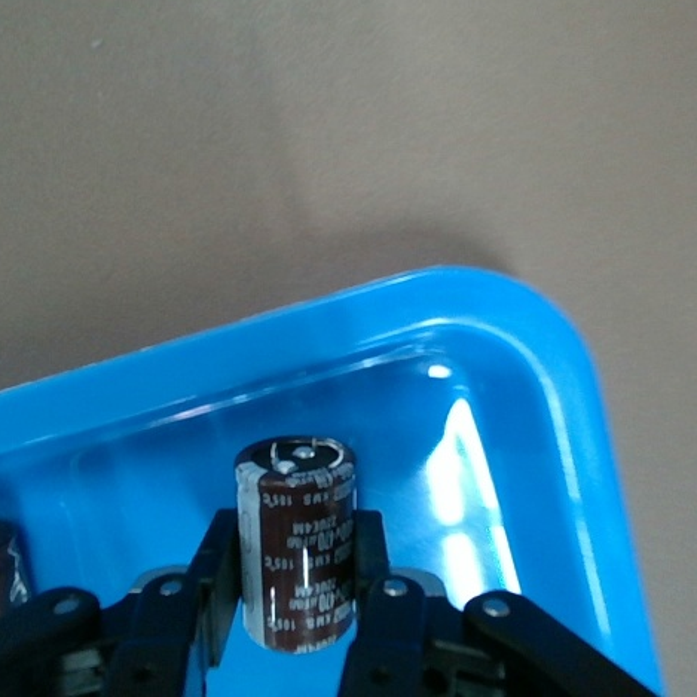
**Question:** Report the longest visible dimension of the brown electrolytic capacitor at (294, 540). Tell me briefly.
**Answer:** Estimated 5.2 cm.

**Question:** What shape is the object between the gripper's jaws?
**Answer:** It is a cylinder.

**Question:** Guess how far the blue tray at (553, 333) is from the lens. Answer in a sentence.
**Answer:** The depth is 12.7 cm.

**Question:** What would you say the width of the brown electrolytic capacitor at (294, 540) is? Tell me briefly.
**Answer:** Probably around 2.7 cm.

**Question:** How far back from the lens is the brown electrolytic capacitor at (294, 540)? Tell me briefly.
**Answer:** Close to 13.3 cm.

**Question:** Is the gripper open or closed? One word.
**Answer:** Closed

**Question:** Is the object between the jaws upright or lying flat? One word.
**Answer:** Upright

